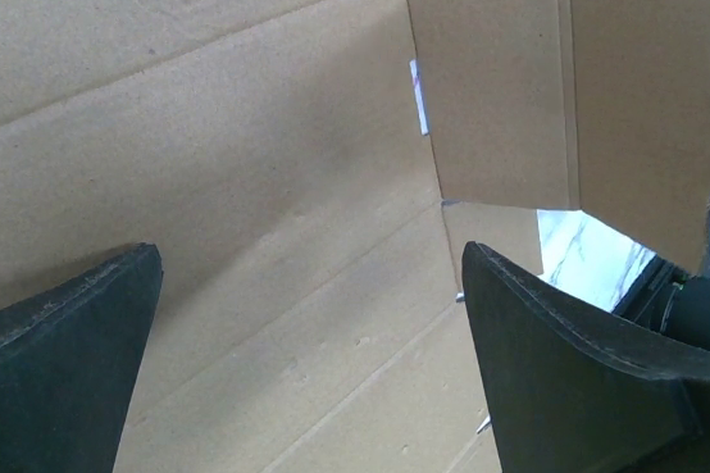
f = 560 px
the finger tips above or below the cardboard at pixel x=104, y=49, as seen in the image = below
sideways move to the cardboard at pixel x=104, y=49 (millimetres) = 48 to the left
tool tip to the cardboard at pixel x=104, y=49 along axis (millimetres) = 30
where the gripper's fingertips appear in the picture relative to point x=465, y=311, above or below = above
